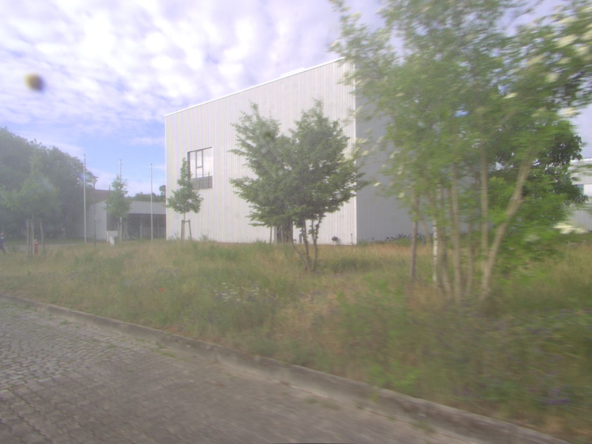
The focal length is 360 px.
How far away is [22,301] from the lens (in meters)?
8.02

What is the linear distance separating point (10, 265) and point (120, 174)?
18012 millimetres

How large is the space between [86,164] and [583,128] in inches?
2759

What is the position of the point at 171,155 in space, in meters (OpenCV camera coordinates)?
(-14.41, -7.45, 43.00)

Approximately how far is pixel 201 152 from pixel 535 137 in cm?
4052

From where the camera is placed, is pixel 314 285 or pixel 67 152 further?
pixel 67 152

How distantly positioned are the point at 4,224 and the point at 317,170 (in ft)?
183

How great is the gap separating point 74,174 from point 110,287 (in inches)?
2491

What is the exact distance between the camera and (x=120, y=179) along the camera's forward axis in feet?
105

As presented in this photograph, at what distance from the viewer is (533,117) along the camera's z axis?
144 inches

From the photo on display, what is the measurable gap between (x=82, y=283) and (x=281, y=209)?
4.80 m

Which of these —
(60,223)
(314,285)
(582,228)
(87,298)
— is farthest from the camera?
(60,223)

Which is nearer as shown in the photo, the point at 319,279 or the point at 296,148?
the point at 319,279

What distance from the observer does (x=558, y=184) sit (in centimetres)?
330

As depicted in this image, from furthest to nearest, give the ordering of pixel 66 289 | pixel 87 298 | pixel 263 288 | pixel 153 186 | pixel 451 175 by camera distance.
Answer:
pixel 153 186
pixel 66 289
pixel 87 298
pixel 263 288
pixel 451 175

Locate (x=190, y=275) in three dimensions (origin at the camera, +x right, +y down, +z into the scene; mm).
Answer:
(-2024, 988, 7094)

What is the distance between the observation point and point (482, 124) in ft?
12.2

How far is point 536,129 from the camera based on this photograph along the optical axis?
3498 mm

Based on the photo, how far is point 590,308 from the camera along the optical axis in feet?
16.6

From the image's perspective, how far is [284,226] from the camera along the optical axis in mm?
9851

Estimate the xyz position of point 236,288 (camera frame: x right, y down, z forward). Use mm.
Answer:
(-1014, 1085, 6227)

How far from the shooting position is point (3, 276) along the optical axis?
11891 millimetres

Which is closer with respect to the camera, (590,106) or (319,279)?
(590,106)
